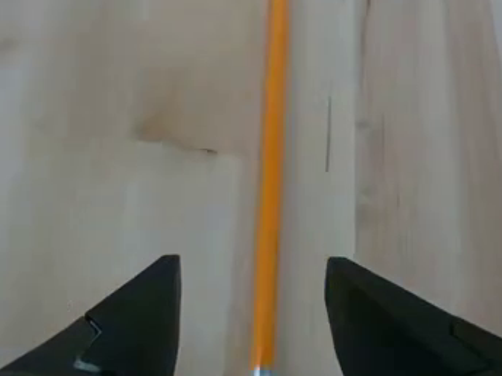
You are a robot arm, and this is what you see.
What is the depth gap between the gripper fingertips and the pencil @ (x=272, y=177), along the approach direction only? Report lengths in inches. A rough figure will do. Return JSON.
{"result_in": 3}

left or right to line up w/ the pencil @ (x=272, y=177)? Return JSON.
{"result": "right"}

